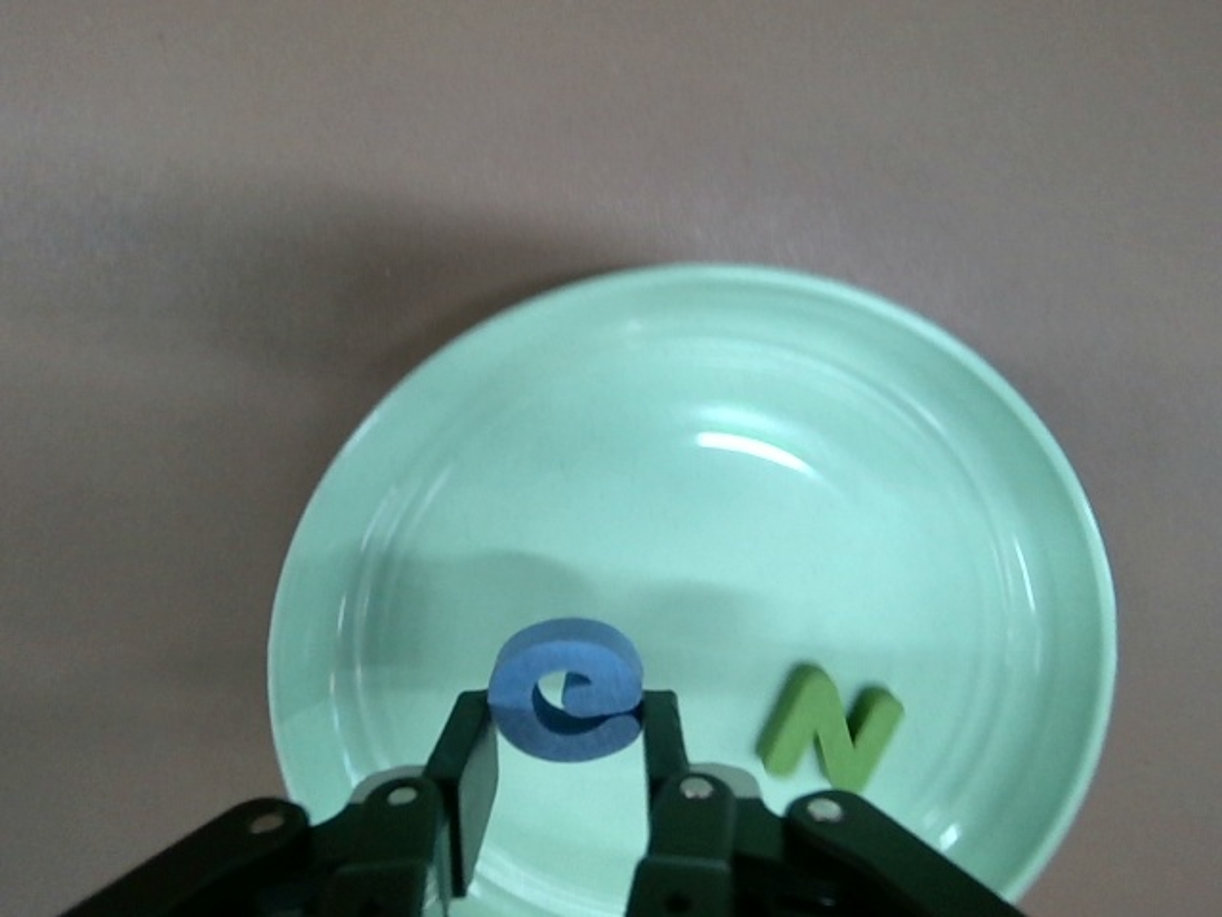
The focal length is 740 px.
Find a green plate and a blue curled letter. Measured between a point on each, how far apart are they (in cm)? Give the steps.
Green plate: at (749, 467), depth ≈ 18.0 cm
Blue curled letter: at (596, 725), depth ≈ 14.3 cm
Offset across the image ≈ 6.1 cm
Depth offset = 18.0 − 14.3 = 3.7 cm
Distance = √(offset across the image² + depth offset²) = √(6.1² + 3.7²) = 7.1 cm
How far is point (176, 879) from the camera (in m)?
0.10
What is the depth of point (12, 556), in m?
0.18
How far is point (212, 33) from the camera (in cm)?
16.1
